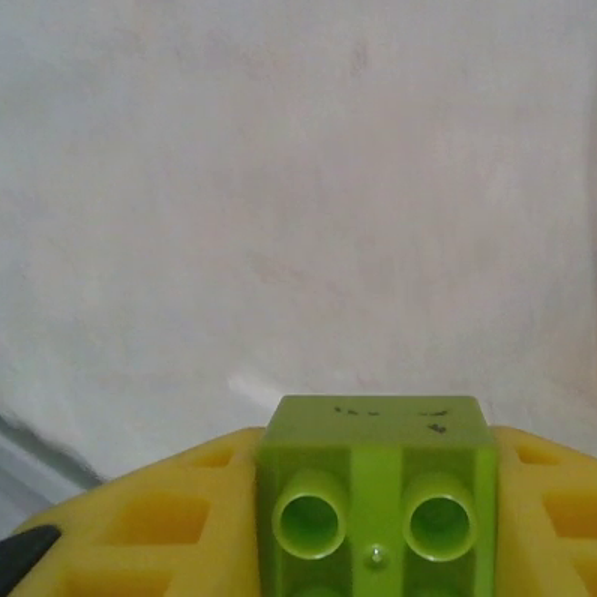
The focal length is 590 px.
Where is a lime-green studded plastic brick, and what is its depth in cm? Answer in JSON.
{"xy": [377, 485], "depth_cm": 7.4}
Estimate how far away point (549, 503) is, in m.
0.067
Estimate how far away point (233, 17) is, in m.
0.207
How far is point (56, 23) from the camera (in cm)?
23.5
